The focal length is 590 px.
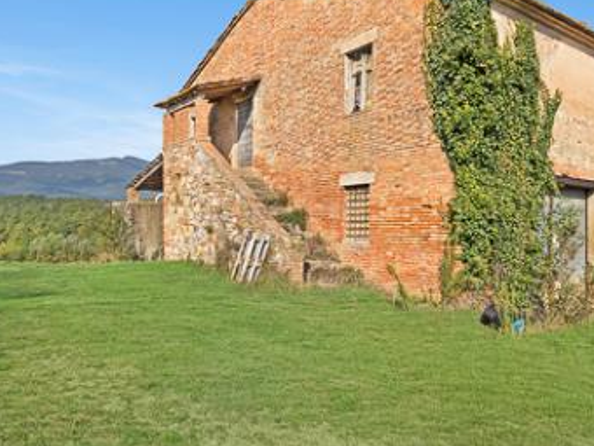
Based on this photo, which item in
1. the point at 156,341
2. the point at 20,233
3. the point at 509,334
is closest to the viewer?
the point at 156,341

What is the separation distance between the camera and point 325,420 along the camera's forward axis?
5.05 meters

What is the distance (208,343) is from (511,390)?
144 inches

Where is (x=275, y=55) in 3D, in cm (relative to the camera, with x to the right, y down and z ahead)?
(-59, -443, 1571)

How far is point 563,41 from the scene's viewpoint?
13107 mm

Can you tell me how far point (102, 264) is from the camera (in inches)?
625

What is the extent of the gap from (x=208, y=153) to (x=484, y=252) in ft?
24.6

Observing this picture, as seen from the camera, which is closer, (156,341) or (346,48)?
(156,341)

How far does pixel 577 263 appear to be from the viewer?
1417 centimetres

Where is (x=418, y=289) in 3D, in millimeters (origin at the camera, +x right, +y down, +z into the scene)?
(2332, 1284, 11464)

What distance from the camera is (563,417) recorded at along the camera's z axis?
5506mm

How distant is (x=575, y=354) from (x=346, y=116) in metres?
7.23

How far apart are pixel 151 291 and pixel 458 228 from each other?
5965 mm

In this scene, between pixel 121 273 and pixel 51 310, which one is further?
pixel 121 273

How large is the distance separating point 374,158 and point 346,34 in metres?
3.09

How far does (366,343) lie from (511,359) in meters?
1.86

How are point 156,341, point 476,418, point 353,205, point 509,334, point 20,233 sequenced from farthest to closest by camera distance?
point 20,233 → point 353,205 → point 509,334 → point 156,341 → point 476,418

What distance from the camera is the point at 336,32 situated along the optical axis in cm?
1384

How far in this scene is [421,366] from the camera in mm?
7050

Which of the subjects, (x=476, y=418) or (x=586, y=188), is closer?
(x=476, y=418)

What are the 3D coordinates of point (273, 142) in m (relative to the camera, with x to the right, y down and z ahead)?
(-0.63, -2.10, 15.55)

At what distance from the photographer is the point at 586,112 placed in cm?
1366

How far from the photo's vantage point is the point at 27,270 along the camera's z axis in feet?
49.7
